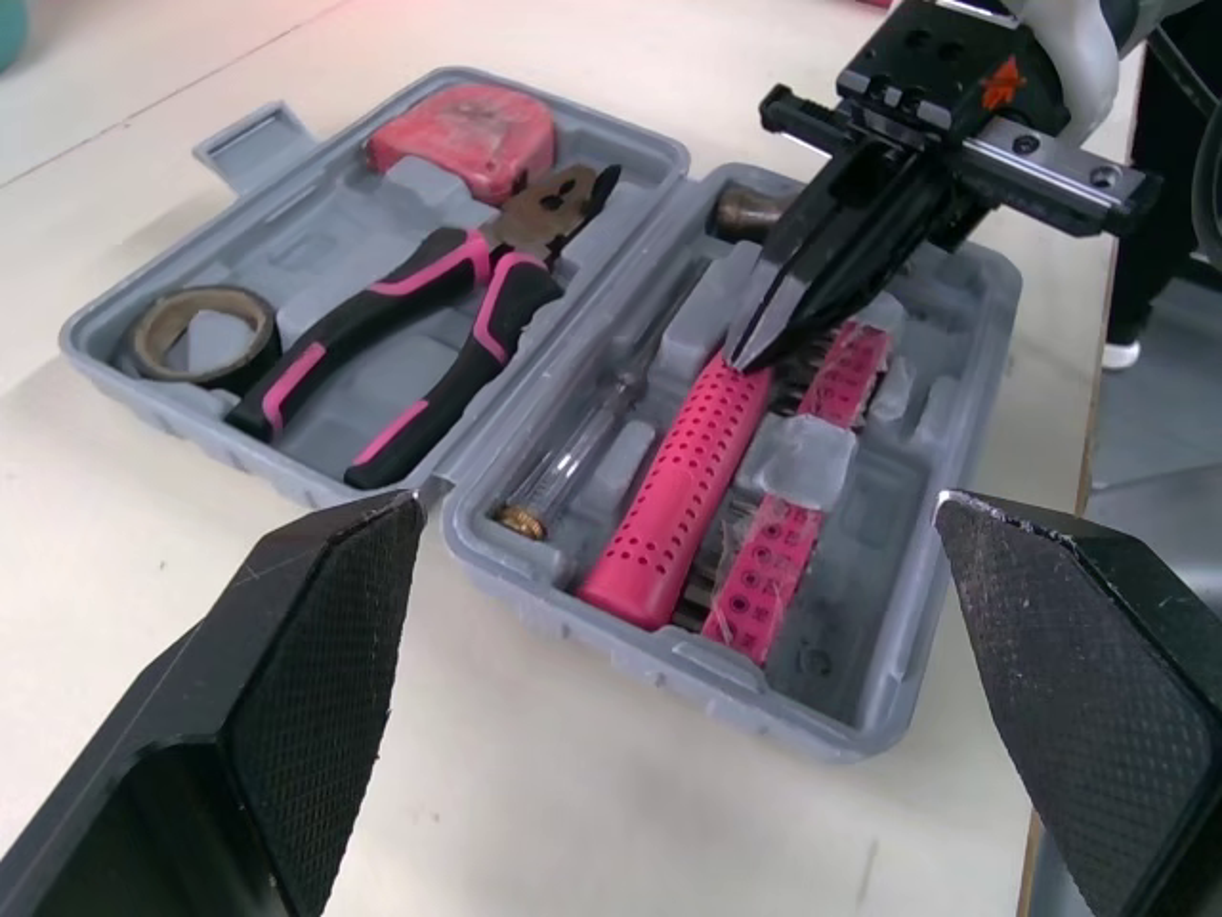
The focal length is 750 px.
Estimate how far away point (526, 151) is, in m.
0.286
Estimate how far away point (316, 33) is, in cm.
36.8
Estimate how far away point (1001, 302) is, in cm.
26.0
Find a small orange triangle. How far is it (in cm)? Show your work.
Location: (997, 79)
Edges: (982, 106), (1019, 70)
Apparent size = sqrt((1019 - 982)**2 + (106 - 70)**2) = 52 px
Actual size ~ 1.3 cm
Depth = focal length * actual size / apparent size = 750 * 1.3 / 52 = 18.8 cm
